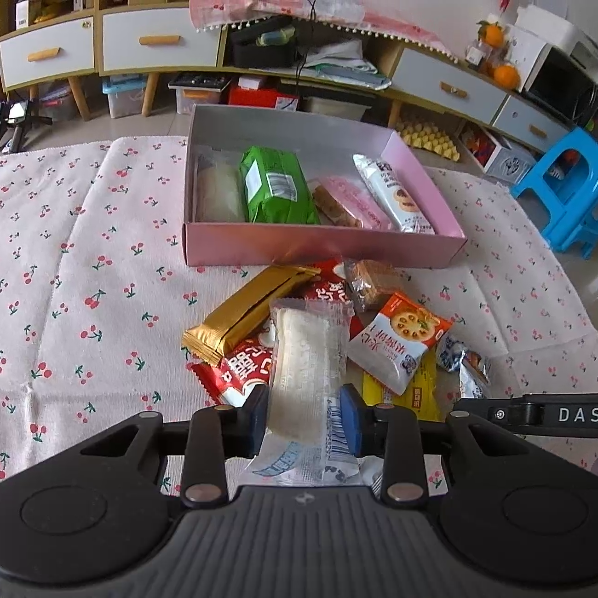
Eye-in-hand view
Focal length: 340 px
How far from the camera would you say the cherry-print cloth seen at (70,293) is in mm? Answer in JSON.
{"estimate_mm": 217}
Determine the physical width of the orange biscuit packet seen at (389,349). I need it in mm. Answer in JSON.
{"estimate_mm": 43}
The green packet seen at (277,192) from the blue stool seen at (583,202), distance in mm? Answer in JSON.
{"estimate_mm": 1280}
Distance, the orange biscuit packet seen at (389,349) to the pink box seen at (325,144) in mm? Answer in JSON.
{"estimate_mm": 287}
